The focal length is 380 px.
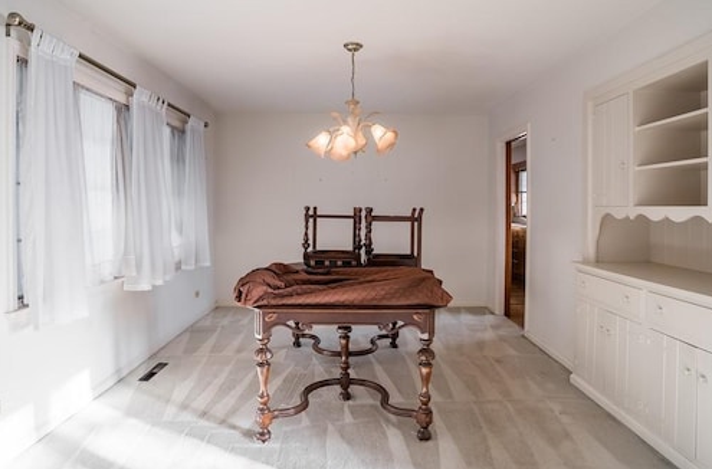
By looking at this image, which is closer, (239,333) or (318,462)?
(318,462)

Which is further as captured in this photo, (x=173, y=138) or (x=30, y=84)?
(x=173, y=138)

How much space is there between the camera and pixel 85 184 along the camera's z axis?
7.88 feet

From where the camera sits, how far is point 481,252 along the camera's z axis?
5291 millimetres

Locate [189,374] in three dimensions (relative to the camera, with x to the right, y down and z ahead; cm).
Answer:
(-133, 111, 312)

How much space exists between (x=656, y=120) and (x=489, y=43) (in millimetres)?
1243

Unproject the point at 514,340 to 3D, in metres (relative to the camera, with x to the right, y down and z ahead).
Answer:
(1.61, 1.06, 3.97)

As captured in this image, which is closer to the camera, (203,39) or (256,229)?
(203,39)

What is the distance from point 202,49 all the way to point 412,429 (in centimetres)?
314

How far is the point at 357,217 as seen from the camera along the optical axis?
3901 mm

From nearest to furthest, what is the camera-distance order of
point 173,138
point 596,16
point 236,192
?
point 596,16, point 173,138, point 236,192

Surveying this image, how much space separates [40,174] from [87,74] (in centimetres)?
87

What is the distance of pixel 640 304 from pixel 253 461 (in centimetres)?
236

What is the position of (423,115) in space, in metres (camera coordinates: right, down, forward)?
(0.93, -1.64, 5.13)

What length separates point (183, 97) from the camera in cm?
405

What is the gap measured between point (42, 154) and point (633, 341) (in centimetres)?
357

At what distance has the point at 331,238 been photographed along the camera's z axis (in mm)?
5258

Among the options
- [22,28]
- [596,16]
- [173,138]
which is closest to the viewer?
[22,28]

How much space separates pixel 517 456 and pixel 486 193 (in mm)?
3653

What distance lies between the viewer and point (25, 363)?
215 centimetres

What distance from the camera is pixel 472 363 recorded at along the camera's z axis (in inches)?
133

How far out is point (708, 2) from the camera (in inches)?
77.1

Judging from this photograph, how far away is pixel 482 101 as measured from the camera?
450 cm
